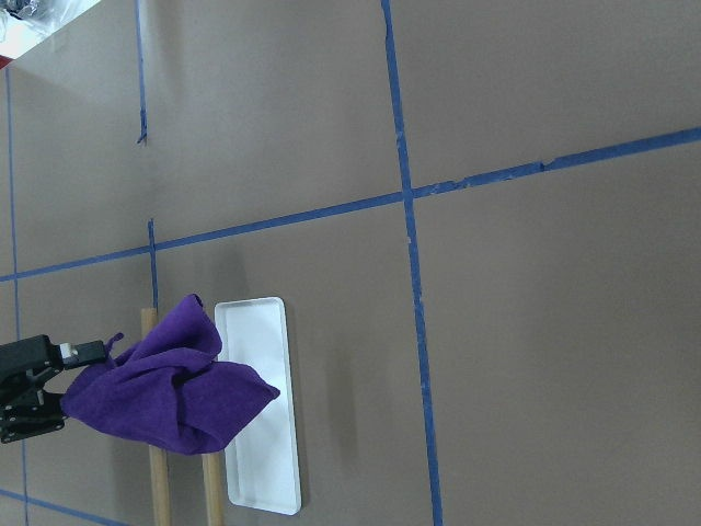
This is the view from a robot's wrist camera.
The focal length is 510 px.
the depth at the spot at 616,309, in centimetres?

39.9 centimetres.

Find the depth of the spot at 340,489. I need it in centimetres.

Approximately 54.1 centimetres.

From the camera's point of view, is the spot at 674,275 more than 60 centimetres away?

no

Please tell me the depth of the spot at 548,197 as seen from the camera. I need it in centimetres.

It's about 42.8 centimetres away.

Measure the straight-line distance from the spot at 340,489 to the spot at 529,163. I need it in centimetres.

My estimate is 38.1 centimetres.

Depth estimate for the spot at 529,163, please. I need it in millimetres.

I'd estimate 436 millimetres.

